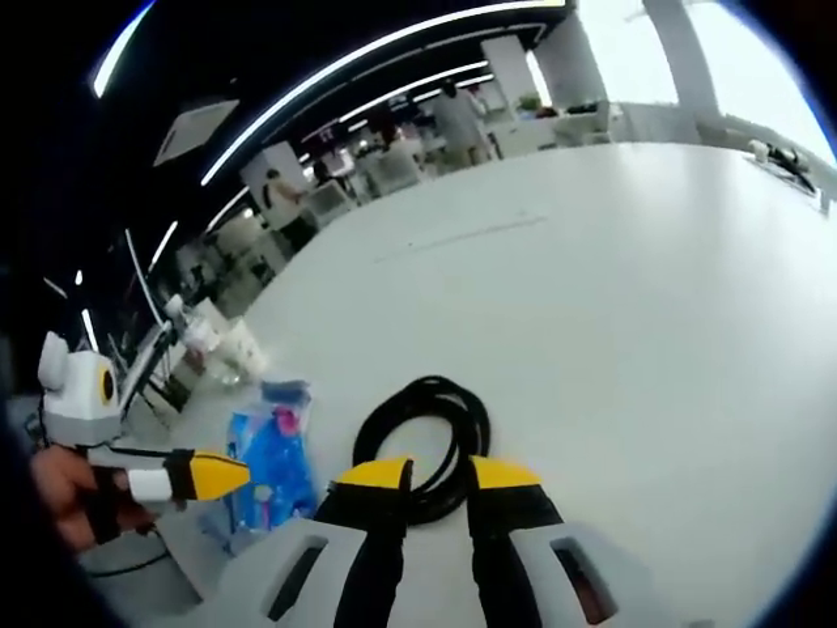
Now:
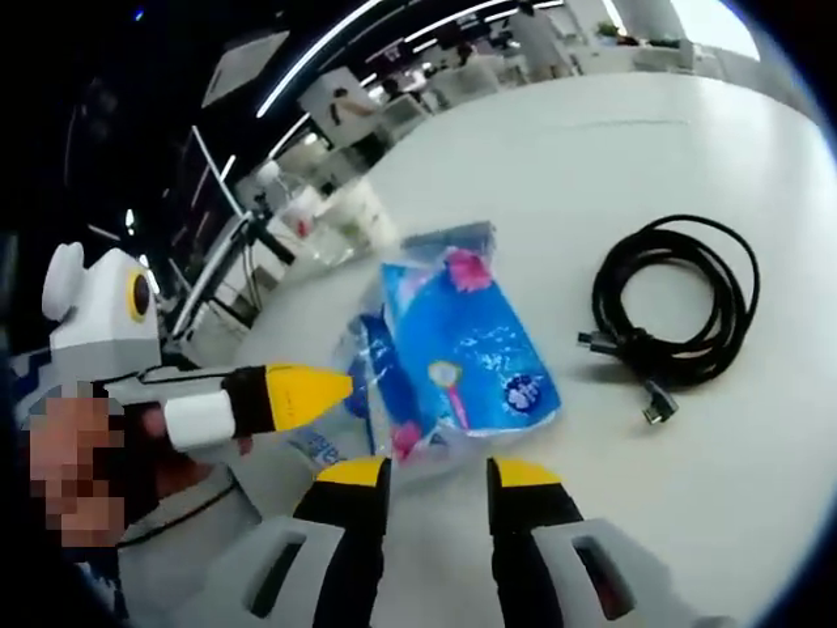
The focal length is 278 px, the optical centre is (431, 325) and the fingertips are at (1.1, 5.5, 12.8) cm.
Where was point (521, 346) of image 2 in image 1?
[305, 480]
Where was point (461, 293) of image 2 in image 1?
[281, 437]
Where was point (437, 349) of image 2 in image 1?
[261, 476]
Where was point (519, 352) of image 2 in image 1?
[304, 484]
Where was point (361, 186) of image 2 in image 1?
[239, 324]
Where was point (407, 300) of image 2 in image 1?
[248, 439]
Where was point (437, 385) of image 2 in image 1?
[258, 501]
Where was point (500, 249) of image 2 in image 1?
[316, 398]
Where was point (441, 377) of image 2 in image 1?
[261, 495]
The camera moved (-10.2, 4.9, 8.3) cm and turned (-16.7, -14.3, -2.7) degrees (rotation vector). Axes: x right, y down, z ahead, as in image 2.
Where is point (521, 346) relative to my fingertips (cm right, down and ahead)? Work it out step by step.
In image 1: (305, 480)
Lens distortion: too large to triangulate
Depth ≈ 14.2 cm
Right of the camera ≈ 4.8 cm
Down from the camera ≈ 1.1 cm
From the fingertips = (right, down, depth) - fingertips = (4.8, 1.1, 14.2) - (1.1, 5.5, 12.8) = (3.7, -4.4, 1.4) cm
Is that point where the fingertips would close? no
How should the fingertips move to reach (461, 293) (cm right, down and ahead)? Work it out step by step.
In image 1: (281, 437)
Lens distortion: too large to triangulate
Depth ≈ 17.8 cm
Right of the camera = (x - centre x) · depth / focal length = (461 - 431) · 17.8 / 278 = 1.9 cm
Down from the camera = (y - centre y) · depth / focal length = (293 - 325) · 17.8 / 278 = -2.0 cm
From the fingertips = (right, down, depth) - fingertips = (1.9, -2.0, 17.8) - (1.1, 5.5, 12.8) = (0.8, -7.5, 5.0) cm
Is that point where the fingertips would close? no
